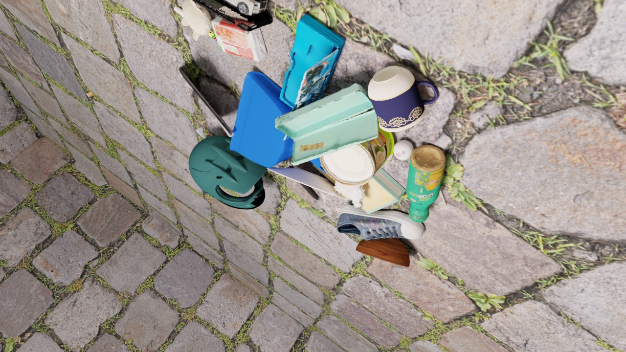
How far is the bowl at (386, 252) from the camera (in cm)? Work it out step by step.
Opposite edges: (356, 246), (409, 262)
Physical size ~ 14.8 cm
Apparent size = sqrt((409 - 356)**2 + (262 - 246)**2) = 55 px
Focal length ~ 450 px
Distance = focal length * physical size / apparent size = 450 * 14.8 / 55 = 121.1 cm
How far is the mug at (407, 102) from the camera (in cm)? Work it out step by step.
Opposite edges: (367, 94), (438, 94)
Physical size ~ 12.2 cm
Apparent size = 438 - 367 = 71 px
Distance = focal length * physical size / apparent size = 450 * 12.2 / 71 = 77.3 cm
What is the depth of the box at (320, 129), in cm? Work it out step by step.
Opposite edges: (278, 129), (366, 91)
Physical size ~ 17.8 cm
Apparent size = sqrt((366 - 278)**2 + (129 - 91)**2) = 96 px
Distance = focal length * physical size / apparent size = 450 * 17.8 / 96 = 83.4 cm
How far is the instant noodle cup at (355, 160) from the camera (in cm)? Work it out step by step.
Opposite edges: (321, 171), (394, 137)
Physical size ~ 16.3 cm
Apparent size = sqrt((394 - 321)**2 + (171 - 137)**2) = 81 px
Distance = focal length * physical size / apparent size = 450 * 16.3 / 81 = 90.6 cm
